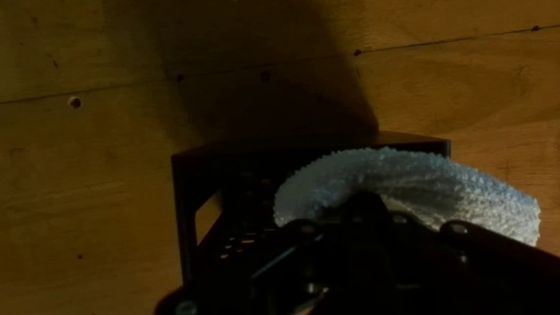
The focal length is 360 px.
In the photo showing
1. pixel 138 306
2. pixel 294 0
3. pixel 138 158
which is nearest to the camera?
pixel 294 0

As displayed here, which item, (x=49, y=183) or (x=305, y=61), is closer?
(x=305, y=61)

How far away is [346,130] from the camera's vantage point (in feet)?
0.98

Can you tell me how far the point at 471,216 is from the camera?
0.491 ft

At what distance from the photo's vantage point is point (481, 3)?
28.0cm

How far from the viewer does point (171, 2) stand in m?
0.29

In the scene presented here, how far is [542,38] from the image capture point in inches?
11.13

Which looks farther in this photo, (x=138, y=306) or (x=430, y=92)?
(x=138, y=306)

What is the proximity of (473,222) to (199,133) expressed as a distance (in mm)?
219

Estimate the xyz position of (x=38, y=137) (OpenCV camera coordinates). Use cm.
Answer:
(-20.1, -1.6, 30.9)

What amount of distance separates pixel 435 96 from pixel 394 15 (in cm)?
7.4

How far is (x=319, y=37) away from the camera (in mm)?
288

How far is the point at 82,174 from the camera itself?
312 mm

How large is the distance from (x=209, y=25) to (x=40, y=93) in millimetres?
150

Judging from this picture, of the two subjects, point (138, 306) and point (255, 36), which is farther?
point (138, 306)

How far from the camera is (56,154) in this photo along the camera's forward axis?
0.31 metres

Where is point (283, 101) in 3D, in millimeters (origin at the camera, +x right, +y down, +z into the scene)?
(3, -46, 297)

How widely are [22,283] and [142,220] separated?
124mm

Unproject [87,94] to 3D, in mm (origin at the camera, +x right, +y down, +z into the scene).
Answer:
(-157, -52, 301)

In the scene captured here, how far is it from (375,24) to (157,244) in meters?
0.26

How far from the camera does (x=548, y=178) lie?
300 millimetres

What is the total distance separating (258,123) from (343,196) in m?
0.16

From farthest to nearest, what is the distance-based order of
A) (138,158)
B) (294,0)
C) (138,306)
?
(138,306) > (138,158) > (294,0)
